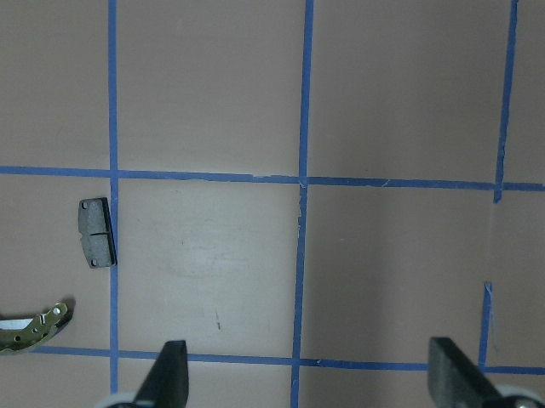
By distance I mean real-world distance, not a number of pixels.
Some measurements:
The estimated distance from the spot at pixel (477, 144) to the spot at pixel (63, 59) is 52 cm.
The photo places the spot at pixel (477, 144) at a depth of 48 cm.
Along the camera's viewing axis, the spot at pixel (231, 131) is 49 cm out.
